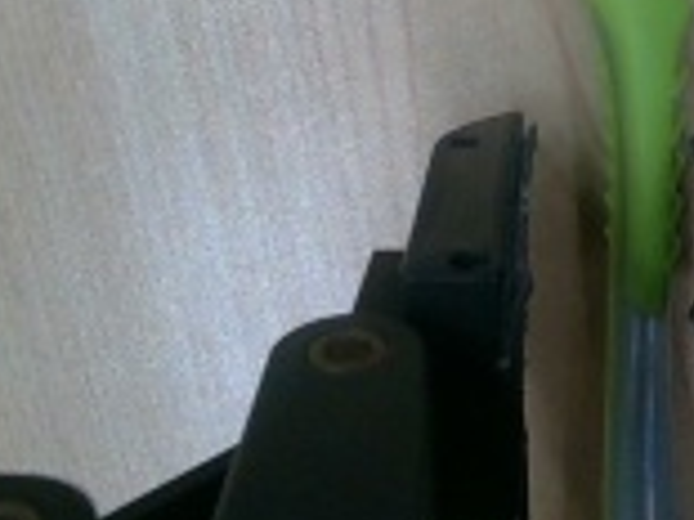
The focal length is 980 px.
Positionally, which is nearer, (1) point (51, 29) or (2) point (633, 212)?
(2) point (633, 212)

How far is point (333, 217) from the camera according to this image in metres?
0.12

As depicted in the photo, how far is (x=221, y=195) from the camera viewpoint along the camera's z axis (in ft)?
0.40

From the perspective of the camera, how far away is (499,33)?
111 millimetres

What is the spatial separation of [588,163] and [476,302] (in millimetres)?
47

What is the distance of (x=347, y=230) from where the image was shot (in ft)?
0.39

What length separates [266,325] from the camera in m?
0.12

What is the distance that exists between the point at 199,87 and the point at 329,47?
0.64 inches

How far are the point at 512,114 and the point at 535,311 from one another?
0.02 metres

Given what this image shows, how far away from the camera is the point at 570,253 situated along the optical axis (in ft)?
0.38

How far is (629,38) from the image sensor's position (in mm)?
104

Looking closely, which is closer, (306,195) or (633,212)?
(633,212)

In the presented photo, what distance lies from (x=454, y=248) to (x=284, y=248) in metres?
0.05

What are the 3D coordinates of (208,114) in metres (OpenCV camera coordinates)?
(-0.016, -0.018, 0.120)

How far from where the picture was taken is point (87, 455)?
0.13 meters

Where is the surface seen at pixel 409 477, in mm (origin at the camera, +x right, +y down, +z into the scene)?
(4, 13, 61)

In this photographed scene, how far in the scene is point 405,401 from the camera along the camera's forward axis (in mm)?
67

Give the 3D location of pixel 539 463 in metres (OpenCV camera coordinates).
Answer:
(0.024, 0.025, 0.122)
